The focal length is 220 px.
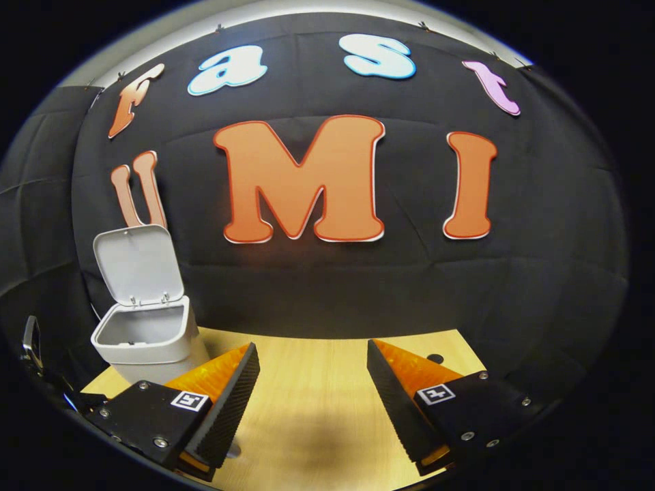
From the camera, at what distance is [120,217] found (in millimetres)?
450

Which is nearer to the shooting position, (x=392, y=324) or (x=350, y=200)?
(x=350, y=200)

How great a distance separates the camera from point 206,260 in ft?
1.788

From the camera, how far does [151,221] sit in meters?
0.479

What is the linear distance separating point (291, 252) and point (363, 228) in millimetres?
181

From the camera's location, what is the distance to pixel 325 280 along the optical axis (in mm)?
550

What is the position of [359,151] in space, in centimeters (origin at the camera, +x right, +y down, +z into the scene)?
(7.2, -22.6, 42.7)

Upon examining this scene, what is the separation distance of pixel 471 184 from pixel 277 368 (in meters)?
0.747

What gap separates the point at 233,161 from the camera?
17.61 inches

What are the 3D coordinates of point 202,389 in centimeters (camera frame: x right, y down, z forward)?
(-5.7, 7.8, 7.0)

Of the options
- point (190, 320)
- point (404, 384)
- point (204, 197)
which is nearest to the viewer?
point (404, 384)

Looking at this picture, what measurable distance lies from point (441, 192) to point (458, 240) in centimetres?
14.8

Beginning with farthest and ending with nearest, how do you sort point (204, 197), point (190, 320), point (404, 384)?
point (204, 197), point (190, 320), point (404, 384)

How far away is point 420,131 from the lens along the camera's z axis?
1.315 ft

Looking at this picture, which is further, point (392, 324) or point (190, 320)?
point (392, 324)

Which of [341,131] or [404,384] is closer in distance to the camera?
[404,384]

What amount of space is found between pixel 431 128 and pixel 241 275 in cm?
63.7

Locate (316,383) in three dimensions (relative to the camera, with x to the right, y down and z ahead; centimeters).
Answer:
(-1.6, 40.6, 47.0)

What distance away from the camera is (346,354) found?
0.586 meters

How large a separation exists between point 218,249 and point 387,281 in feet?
1.475

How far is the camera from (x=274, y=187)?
1.538 feet

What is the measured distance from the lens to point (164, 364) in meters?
0.248

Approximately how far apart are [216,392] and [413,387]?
91mm
